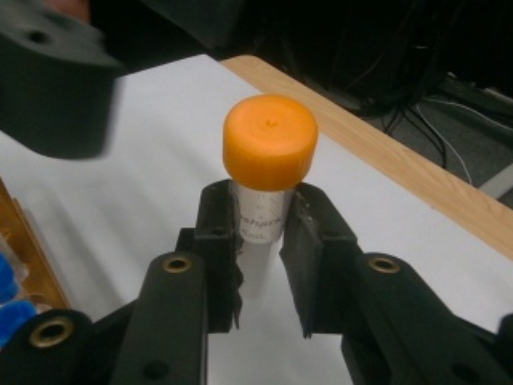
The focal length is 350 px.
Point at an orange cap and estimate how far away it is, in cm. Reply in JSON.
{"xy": [270, 124], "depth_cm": 6.4}
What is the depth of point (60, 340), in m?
0.054
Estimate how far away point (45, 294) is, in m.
0.171
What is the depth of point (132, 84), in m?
0.486
